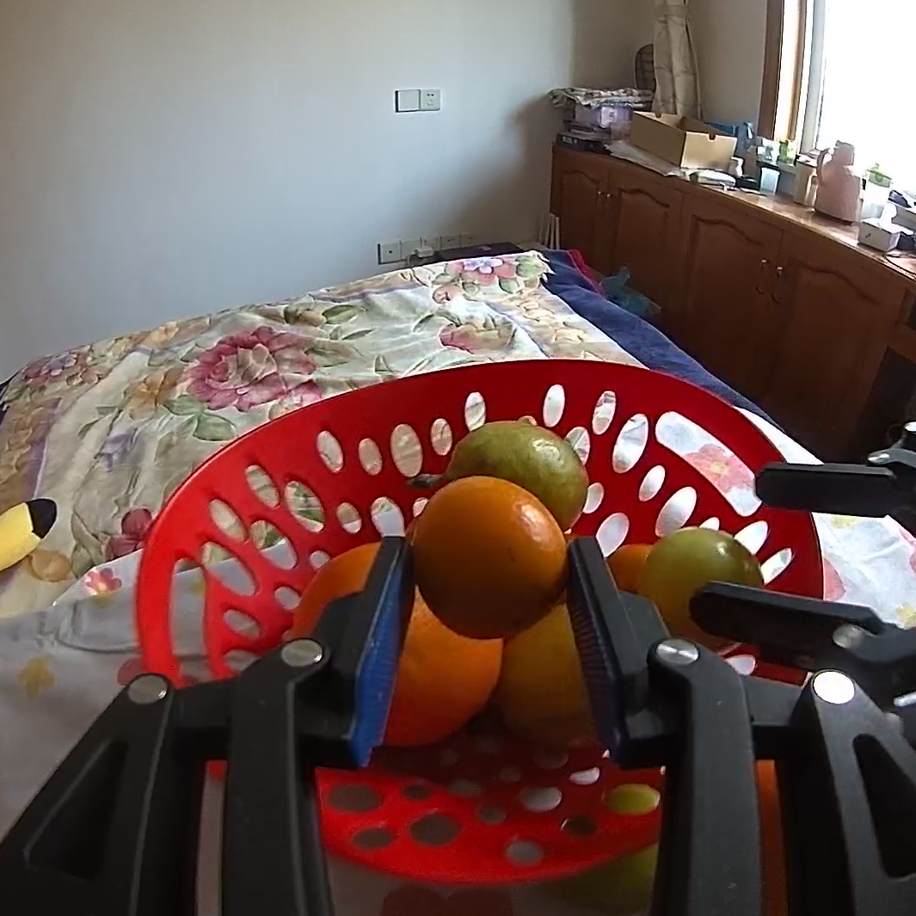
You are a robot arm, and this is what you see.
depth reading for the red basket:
14.4 cm
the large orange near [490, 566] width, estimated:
3.3 cm
